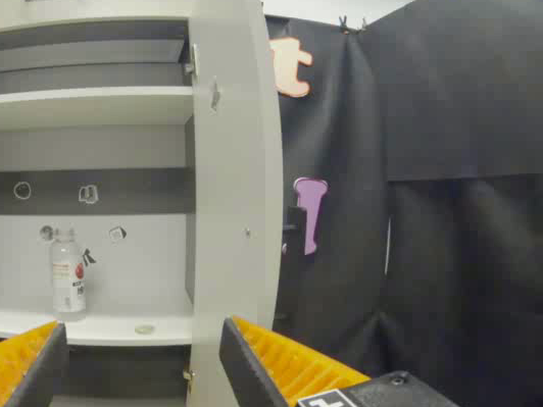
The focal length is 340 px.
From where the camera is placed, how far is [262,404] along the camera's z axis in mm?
93

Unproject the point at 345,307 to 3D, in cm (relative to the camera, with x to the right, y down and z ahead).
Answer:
(32.3, 44.1, 120.6)

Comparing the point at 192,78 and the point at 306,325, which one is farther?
the point at 306,325

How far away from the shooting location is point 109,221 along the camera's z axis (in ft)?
2.199

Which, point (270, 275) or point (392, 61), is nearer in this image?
point (270, 275)

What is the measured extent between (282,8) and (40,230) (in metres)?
1.285

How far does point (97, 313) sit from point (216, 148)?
1.500 ft

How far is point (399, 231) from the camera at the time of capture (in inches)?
46.66

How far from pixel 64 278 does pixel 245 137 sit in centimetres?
46.5

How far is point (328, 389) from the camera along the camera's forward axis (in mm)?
96

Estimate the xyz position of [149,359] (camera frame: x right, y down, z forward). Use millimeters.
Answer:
(-261, 444, 682)

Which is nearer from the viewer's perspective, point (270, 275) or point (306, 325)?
point (270, 275)

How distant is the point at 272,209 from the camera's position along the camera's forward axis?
0.862 feet

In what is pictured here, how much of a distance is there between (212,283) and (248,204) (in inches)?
6.82

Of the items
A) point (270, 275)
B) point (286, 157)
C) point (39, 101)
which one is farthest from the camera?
point (286, 157)

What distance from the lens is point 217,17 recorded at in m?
0.329

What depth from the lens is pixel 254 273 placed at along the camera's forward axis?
28.0 centimetres

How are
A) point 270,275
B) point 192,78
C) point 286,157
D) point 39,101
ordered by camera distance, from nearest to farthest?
point 270,275
point 39,101
point 192,78
point 286,157

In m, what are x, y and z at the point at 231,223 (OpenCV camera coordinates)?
(-0.043, 0.024, 0.346)

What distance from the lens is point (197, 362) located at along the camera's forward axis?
1.564 ft

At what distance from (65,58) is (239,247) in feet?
2.079

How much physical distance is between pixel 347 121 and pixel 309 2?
63.2 cm

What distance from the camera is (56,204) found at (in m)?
0.618
